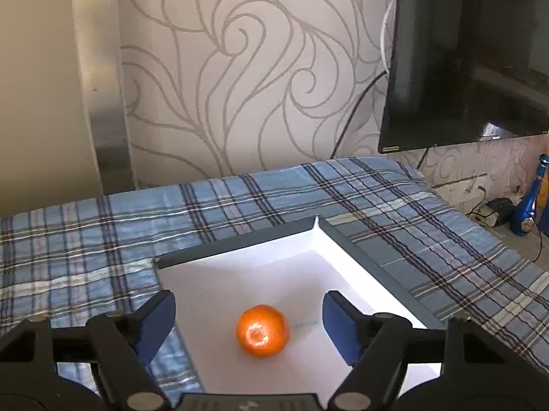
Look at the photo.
[request] I need the width of the smaller orange. Answer in a sentence.
[reply] In reality, the smaller orange is 3.8 centimetres wide.
[request] depth of the smaller orange
Answer in a sentence.
[reply] From the lens, the smaller orange is about 24.1 centimetres away.
